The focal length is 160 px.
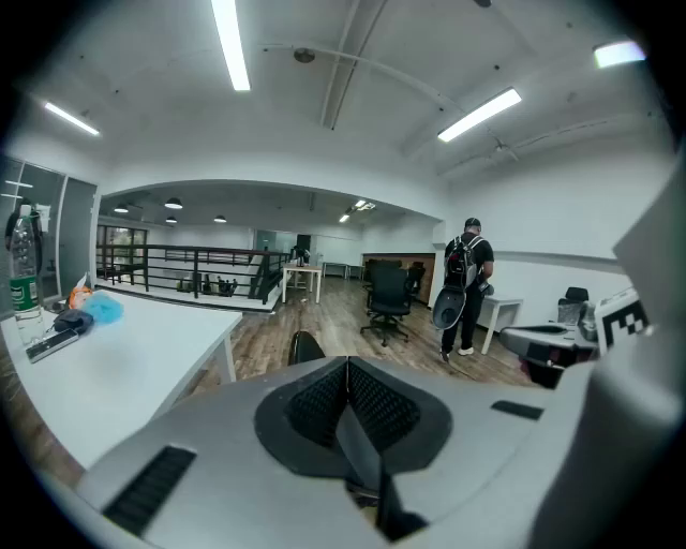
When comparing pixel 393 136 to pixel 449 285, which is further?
pixel 393 136

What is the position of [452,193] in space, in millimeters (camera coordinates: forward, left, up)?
(3114, -2501, 1924)

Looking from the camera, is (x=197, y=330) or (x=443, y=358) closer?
(x=197, y=330)

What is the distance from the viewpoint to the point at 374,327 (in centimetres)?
229.6

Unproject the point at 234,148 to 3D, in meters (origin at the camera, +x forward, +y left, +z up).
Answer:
(2.161, 2.021, 2.344)

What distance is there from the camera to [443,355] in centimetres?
162.2

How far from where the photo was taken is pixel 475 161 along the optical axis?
7.395 feet

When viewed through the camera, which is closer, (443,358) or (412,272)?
(443,358)

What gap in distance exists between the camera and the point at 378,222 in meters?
6.036

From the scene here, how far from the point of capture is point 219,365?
19.86 inches

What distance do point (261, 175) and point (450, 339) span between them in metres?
3.745

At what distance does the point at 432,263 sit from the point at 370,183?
248.5 cm

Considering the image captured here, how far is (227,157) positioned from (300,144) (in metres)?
1.368

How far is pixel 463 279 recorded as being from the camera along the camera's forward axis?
4.741ft

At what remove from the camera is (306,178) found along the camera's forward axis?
2.547 m

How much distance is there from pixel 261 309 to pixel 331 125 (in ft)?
11.683

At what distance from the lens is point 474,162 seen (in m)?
2.294

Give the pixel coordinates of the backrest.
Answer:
(304, 349)
